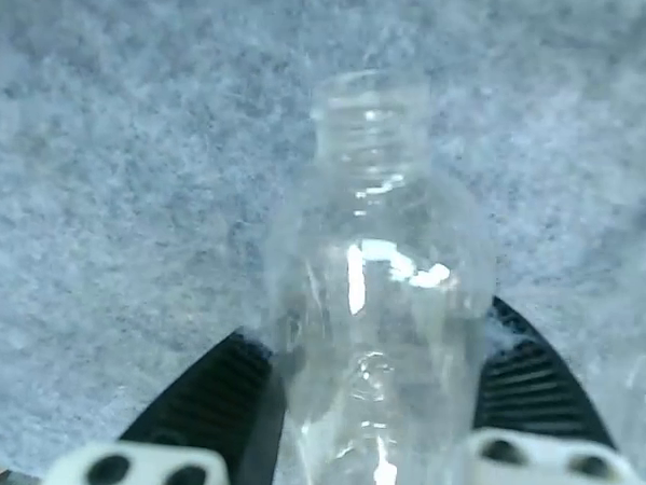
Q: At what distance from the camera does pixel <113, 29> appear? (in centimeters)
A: roughly 9.4 centimeters
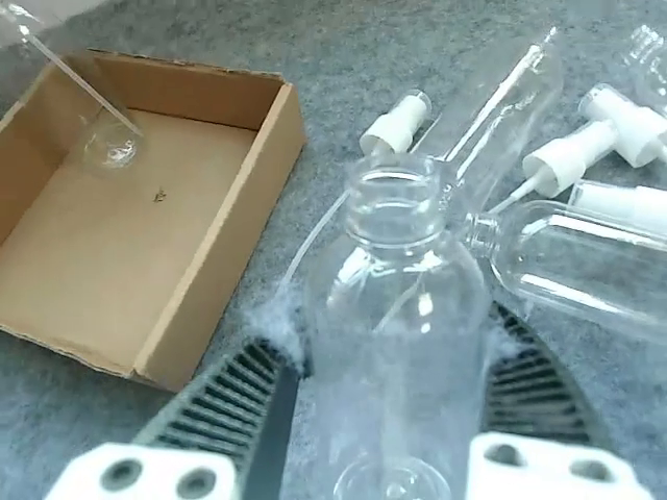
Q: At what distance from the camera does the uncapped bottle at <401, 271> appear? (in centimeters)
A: roughly 11.2 centimeters
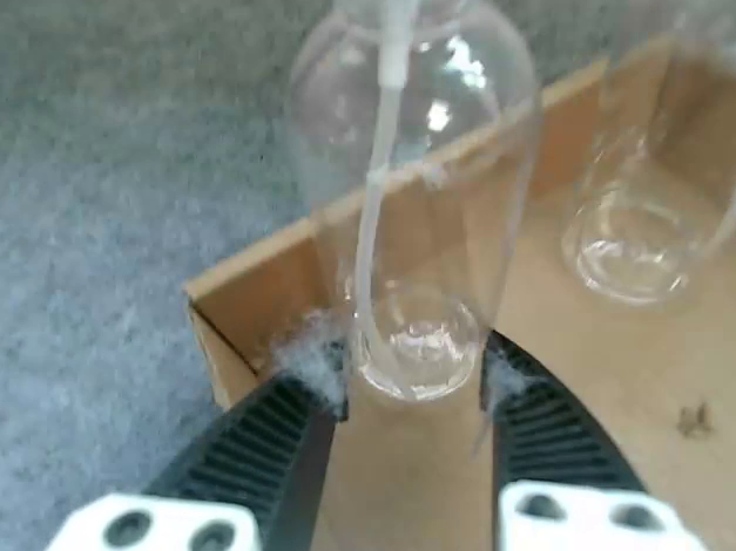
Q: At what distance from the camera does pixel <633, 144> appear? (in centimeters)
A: roughly 17.4 centimeters
